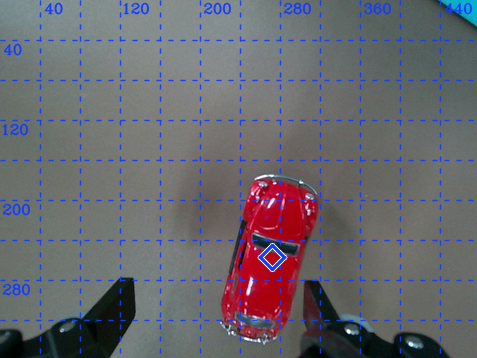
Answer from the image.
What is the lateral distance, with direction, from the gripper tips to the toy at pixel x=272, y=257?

29 mm right.

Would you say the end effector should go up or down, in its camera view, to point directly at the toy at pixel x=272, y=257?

Up.

